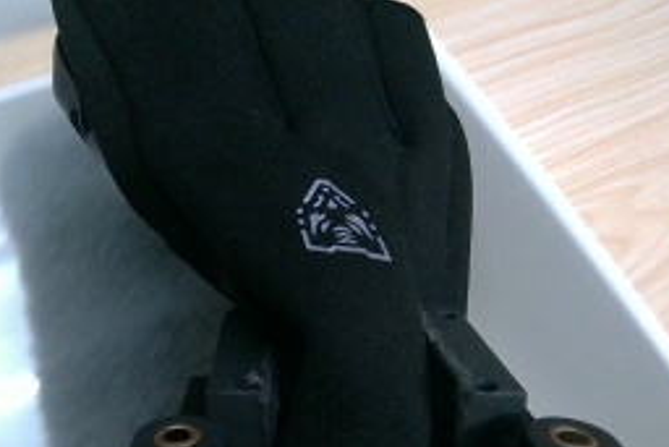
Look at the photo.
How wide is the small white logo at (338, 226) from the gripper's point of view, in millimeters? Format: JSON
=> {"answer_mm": 13}
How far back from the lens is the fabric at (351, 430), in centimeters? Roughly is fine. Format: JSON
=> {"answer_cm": 8}
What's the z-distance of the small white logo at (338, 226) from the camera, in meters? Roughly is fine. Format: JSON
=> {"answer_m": 0.09}
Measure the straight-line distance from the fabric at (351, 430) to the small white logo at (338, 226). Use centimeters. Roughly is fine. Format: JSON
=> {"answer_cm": 3}
